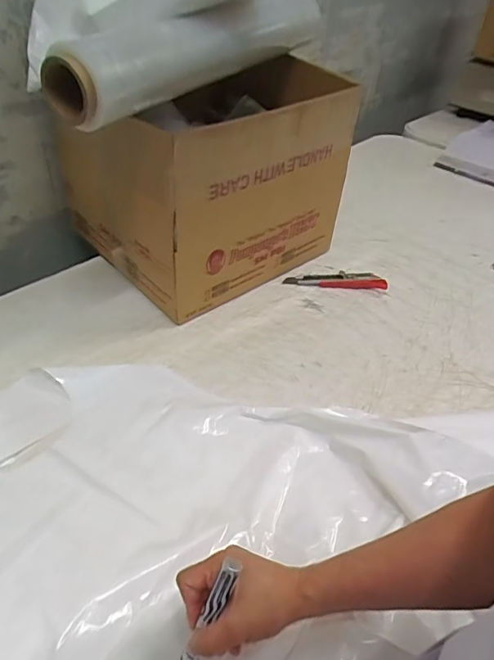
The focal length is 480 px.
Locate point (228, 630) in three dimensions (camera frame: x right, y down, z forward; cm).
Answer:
(-1.4, 22.2, 35.8)

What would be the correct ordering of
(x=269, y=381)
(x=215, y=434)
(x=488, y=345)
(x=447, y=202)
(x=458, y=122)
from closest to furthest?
(x=215, y=434) → (x=269, y=381) → (x=488, y=345) → (x=447, y=202) → (x=458, y=122)

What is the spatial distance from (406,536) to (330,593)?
71 mm

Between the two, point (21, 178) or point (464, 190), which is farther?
point (464, 190)

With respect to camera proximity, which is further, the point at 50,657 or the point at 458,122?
the point at 458,122

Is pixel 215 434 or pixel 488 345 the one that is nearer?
pixel 215 434

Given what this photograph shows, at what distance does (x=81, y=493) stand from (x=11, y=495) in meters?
0.072

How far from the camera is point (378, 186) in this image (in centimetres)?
109.1

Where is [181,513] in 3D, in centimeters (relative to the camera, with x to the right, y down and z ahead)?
(-7.0, 19.4, 51.4)

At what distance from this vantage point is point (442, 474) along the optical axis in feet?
1.728

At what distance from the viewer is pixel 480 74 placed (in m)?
1.315

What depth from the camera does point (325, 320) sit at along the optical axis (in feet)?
2.554

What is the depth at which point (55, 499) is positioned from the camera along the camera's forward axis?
51.3cm

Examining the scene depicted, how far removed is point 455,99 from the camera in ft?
4.638

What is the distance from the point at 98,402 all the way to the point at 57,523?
15.8 centimetres

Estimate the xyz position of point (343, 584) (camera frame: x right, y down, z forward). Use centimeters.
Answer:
(7.1, 18.9, 36.0)

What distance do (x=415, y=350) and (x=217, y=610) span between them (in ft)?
1.623

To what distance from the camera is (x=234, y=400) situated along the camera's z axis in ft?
2.075

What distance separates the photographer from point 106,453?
0.564m

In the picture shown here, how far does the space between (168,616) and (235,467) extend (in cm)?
16.9

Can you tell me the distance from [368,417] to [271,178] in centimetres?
35.9

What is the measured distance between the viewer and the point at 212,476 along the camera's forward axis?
550 mm

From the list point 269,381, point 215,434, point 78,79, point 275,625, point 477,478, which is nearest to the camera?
point 275,625
